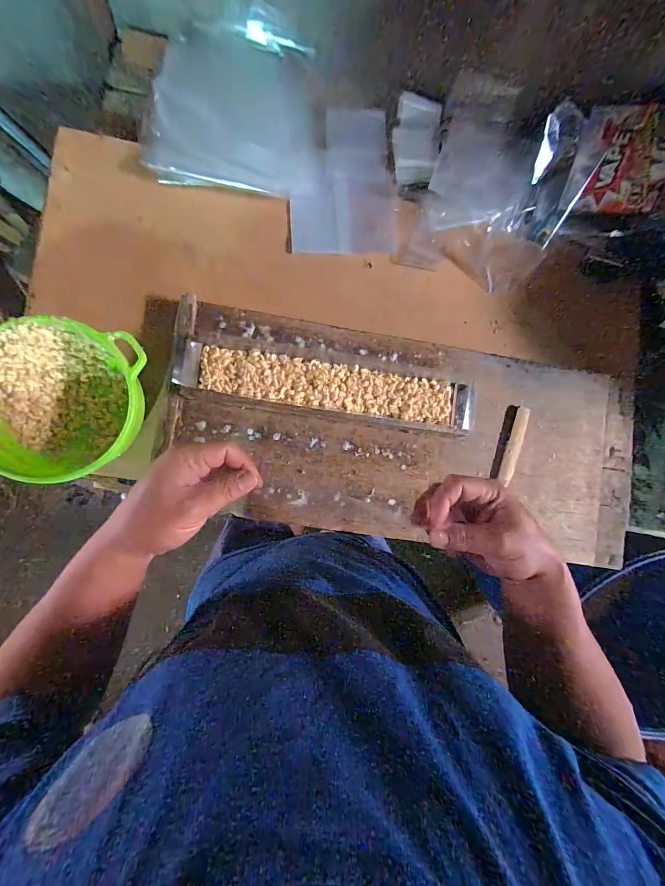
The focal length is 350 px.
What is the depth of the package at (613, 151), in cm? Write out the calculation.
Endpoints: (614, 105), (614, 215)
Actual size ≈ 17.1 cm
Size in the image = 215 - 105 = 110 px
Distance from the camera = focal length * actual size / size in the image = 350 * 17.1 / 110 = 54.4 cm
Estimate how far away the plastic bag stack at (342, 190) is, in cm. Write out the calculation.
Endpoints: (342, 108), (342, 255)
Actual size ≈ 25.2 cm
Size in the image = 255 - 108 = 147 px
Distance from the camera = focal length * actual size / size in the image = 350 * 25.2 / 147 = 60.0 cm
